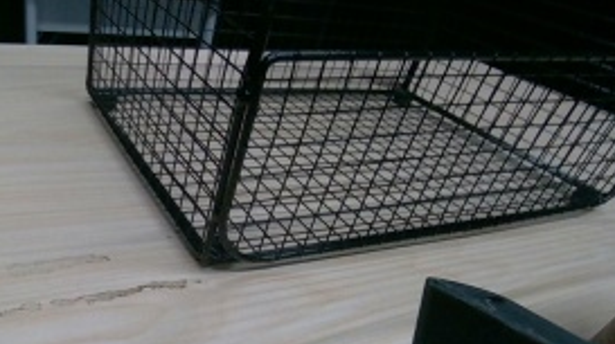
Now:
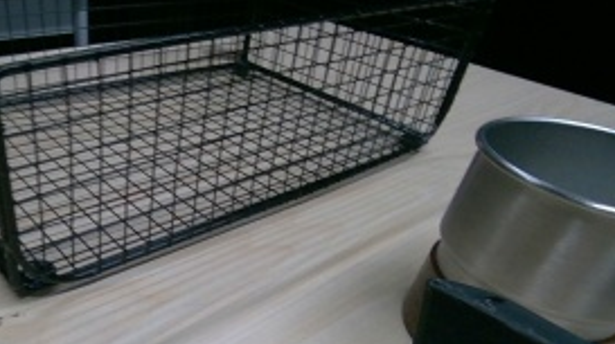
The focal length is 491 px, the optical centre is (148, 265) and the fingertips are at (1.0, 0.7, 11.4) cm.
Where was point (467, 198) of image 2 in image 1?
out of view
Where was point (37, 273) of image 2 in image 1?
[230, 246]
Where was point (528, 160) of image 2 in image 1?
out of view
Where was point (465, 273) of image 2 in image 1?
out of view
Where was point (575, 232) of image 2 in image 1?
out of view
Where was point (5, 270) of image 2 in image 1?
[194, 239]
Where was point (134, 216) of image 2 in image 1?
[307, 216]
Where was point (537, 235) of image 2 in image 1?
out of view
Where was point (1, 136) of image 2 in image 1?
[253, 113]
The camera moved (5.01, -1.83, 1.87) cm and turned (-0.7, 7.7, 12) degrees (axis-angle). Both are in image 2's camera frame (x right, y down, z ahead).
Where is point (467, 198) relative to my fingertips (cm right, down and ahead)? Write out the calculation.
Same point in image 1: out of view, so can't triangulate
Depth by eye ≈ 17.3 cm
Right of the camera = (x - centre x) · depth / focal length = (467 - 148) · 17.3 / 491 = 11.2 cm
Down from the camera = (y - centre y) · depth / focal length = (198 - 265) · 17.3 / 491 = -2.4 cm
From the fingertips = (right, down, depth) - fingertips = (11.2, -2.4, 17.3) - (1.0, 0.7, 11.4) = (10.2, -3.1, 5.9) cm
Is that point where the fingertips would close? no
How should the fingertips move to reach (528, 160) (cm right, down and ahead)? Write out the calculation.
Same point in image 1: out of view, so can't triangulate
Depth by eye ≈ 19.8 cm
Right of the camera ≈ 15.5 cm
Down from the camera ≈ -4.3 cm
From the fingertips = (right, down, depth) - fingertips = (15.5, -4.3, 19.8) - (1.0, 0.7, 11.4) = (14.5, -5.0, 8.4) cm
Is that point where the fingertips would close? no
